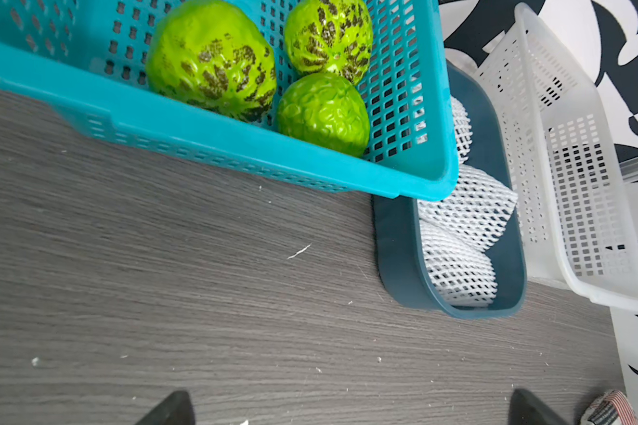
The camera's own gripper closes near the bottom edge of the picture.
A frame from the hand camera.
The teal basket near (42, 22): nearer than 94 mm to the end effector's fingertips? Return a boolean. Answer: False
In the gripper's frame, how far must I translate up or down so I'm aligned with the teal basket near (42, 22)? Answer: 101 mm up.
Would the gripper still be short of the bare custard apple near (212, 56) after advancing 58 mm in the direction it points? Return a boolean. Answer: True
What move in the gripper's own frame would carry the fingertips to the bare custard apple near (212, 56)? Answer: 72 mm left, 87 mm up and 134 mm forward.
